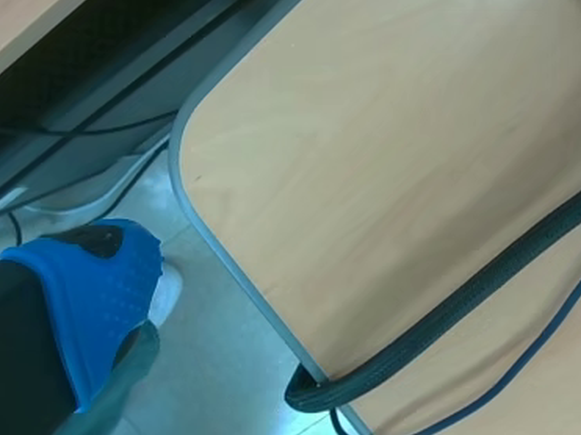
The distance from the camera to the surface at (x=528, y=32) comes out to 31 cm.
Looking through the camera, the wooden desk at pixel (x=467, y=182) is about 33 cm away.
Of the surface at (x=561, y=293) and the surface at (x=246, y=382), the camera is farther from the surface at (x=246, y=382).
